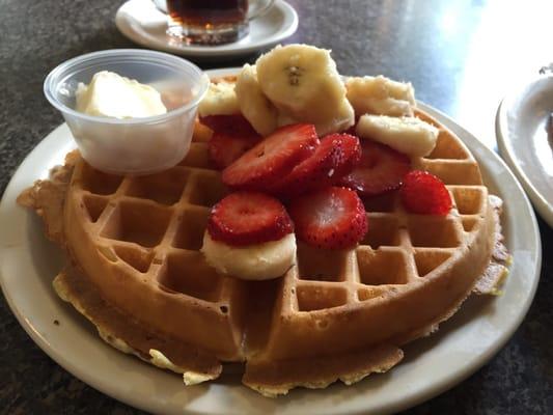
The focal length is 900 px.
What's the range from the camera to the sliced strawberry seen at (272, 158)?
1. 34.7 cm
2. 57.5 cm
1.

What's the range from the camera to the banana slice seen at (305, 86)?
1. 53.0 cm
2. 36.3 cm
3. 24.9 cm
2.

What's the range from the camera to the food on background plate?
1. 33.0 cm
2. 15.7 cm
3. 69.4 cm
1.

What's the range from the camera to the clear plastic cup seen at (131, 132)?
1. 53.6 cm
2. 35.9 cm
2.

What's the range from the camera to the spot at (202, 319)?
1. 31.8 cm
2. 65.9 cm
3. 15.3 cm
1.

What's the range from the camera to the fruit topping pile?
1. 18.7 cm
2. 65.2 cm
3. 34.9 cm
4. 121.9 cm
3.

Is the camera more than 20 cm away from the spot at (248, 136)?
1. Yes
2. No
1.

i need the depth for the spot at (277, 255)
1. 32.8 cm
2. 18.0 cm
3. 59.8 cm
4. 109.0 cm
1.

